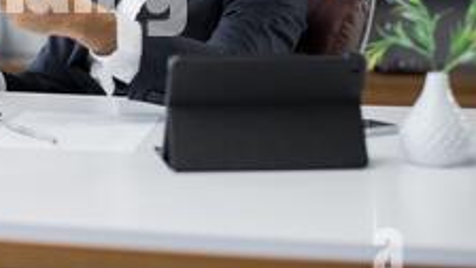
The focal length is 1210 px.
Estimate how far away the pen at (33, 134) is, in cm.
168.1
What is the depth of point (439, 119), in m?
1.496
